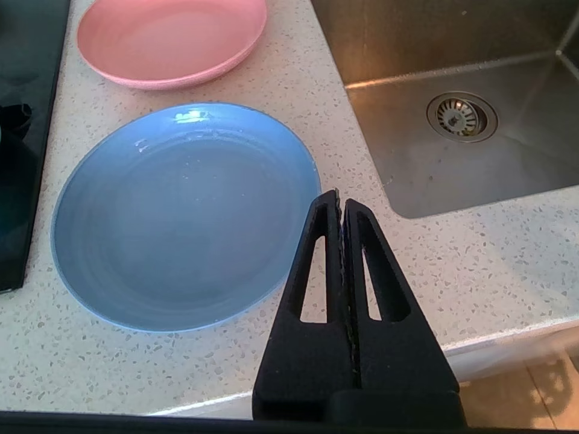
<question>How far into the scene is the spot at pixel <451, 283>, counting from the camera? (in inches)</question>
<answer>~10.5 inches</answer>
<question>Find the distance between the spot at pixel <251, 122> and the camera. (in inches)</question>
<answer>~13.2 inches</answer>
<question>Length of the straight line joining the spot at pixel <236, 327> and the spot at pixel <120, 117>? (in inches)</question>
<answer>~9.4 inches</answer>
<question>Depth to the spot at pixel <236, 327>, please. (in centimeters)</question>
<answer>~26.4 centimeters</answer>
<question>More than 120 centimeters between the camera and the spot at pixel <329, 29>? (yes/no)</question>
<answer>no</answer>
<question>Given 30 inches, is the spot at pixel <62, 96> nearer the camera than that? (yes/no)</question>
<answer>yes</answer>
